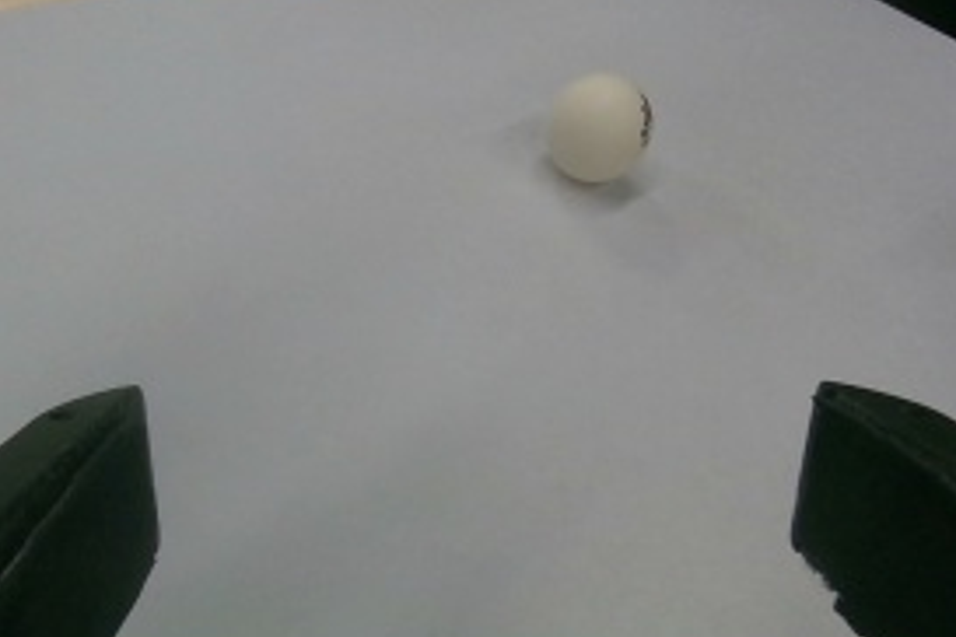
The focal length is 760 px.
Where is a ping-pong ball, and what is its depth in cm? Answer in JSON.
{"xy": [604, 110], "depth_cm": 27.1}
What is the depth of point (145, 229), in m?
0.251
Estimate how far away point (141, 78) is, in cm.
29.9
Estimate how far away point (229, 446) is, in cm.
20.6
